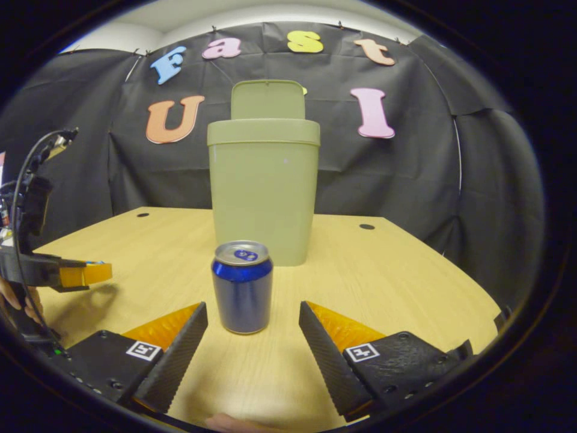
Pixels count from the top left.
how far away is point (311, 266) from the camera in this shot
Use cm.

37.6

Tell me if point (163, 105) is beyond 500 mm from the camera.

Yes

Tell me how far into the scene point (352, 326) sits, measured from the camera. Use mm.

102

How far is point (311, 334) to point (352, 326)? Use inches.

1.2

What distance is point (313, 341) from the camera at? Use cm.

10.4

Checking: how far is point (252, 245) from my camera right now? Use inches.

8.1

